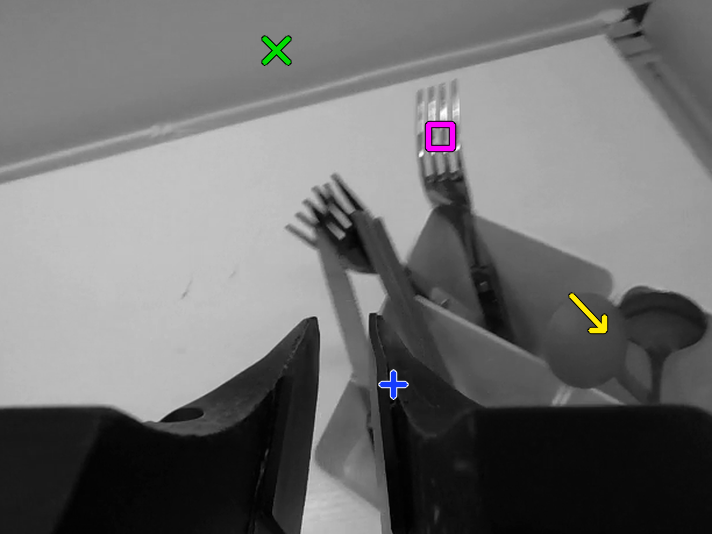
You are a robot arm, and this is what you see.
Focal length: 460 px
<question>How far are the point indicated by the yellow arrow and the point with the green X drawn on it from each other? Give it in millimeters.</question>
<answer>416</answer>
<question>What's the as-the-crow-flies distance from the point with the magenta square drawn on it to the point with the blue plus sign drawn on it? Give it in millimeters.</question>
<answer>158</answer>
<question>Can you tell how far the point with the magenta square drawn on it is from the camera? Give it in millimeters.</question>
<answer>219</answer>
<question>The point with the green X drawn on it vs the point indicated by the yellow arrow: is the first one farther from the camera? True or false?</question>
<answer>true</answer>
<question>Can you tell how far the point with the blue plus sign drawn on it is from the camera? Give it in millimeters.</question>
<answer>90</answer>
